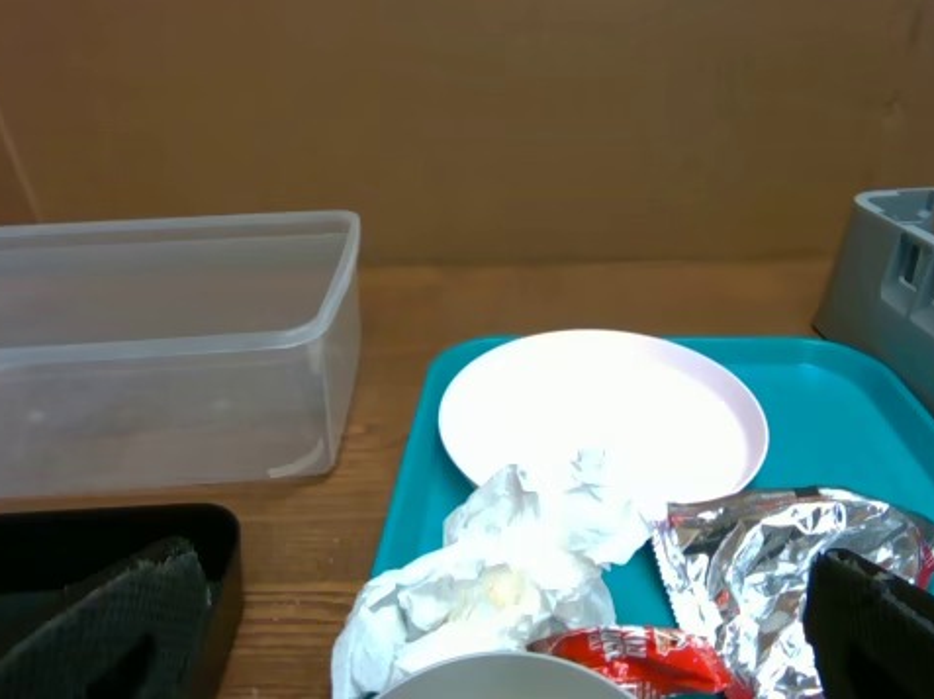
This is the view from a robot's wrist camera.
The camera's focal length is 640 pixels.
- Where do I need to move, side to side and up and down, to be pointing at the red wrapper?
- right: 5.7 cm; down: 13.7 cm
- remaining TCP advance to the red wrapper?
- approximately 9.0 cm
